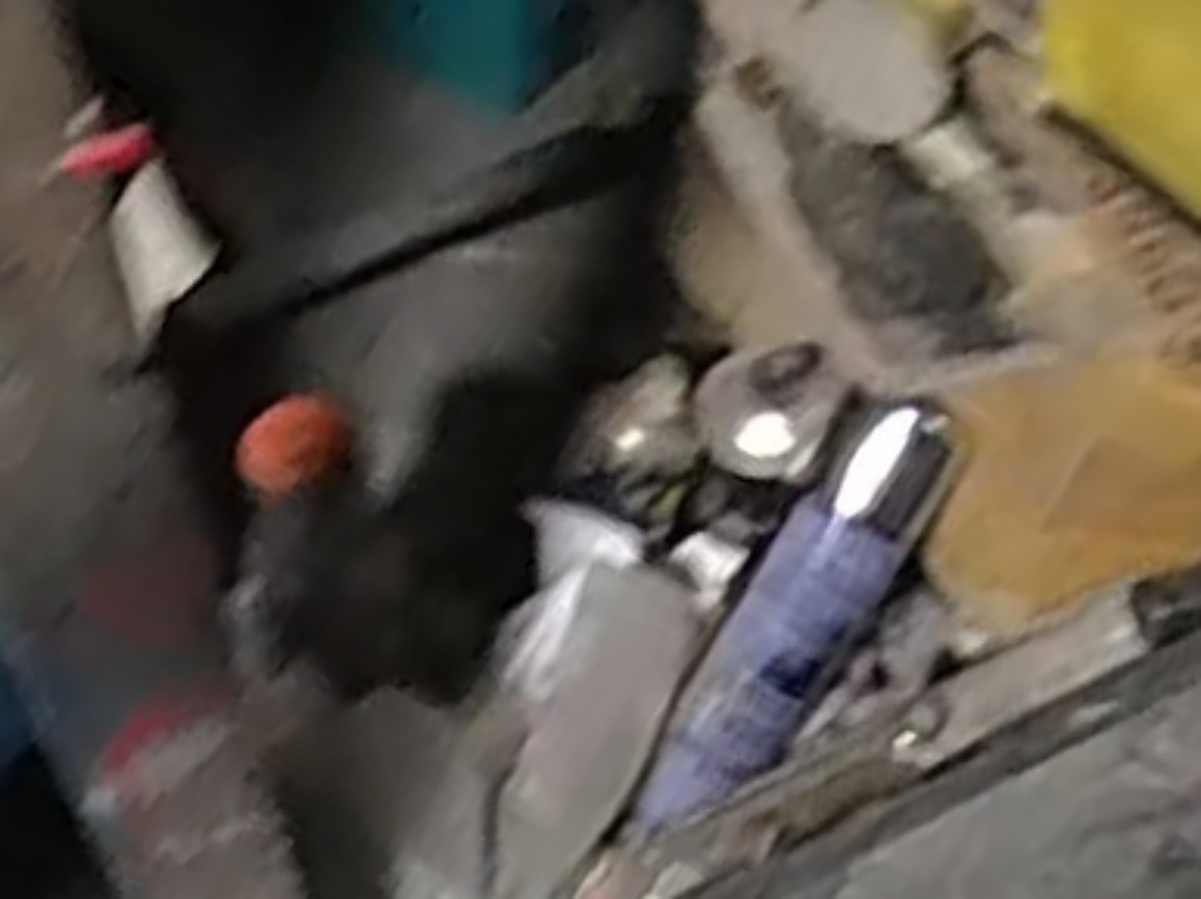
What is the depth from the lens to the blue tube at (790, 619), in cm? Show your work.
Edges: (925, 403), (645, 837)
True size across the view ≈ 20.1 cm
Size in the image = sqrt((925 - 645)^2 + (837 - 403)^2) = 516 px
Focal length ≈ 2030 px
Depth = focal length * true size / size in the image = 2030 * 20.1 / 516 = 79.1 cm
